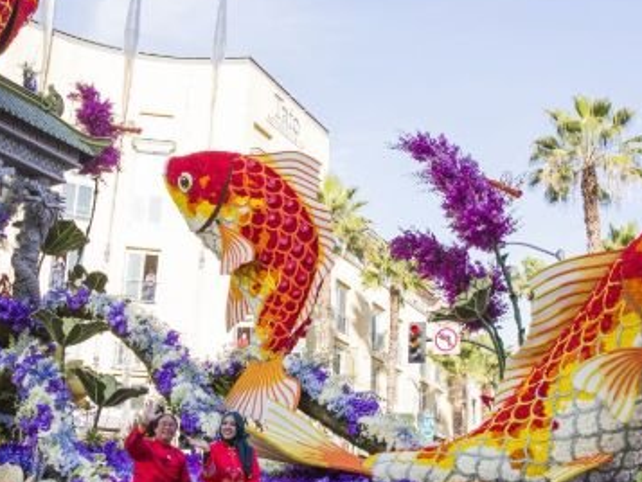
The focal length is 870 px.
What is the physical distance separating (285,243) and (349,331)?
98.1 feet

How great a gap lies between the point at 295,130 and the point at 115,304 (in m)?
27.8

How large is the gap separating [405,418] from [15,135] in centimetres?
570

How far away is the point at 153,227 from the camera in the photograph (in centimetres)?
3141

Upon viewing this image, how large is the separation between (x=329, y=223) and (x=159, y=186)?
23884 mm

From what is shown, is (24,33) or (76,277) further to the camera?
(24,33)

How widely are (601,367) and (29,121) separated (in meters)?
7.26

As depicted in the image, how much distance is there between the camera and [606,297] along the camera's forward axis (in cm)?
755

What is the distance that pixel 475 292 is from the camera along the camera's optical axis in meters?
11.0

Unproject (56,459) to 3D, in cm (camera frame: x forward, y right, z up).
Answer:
(730, -224, -185)

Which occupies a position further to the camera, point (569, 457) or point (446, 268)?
point (446, 268)

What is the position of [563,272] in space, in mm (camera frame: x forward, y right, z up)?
(7990, 2227, -291)

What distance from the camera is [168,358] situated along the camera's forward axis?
8514 millimetres

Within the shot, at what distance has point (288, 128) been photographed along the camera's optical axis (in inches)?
1403

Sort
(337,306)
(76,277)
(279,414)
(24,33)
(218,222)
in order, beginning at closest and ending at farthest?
(279,414) < (218,222) < (76,277) < (24,33) < (337,306)

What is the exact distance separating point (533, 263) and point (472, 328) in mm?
20477

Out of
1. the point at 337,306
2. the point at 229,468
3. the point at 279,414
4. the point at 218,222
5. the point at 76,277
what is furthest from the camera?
the point at 337,306

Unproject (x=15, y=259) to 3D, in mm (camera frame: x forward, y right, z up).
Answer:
(10394, -3675, -229)

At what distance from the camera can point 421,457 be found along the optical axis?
7738 millimetres

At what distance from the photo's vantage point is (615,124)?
23.9 meters

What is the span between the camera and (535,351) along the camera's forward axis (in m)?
7.97

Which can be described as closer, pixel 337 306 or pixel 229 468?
pixel 229 468

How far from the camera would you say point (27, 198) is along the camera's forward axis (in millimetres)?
10615
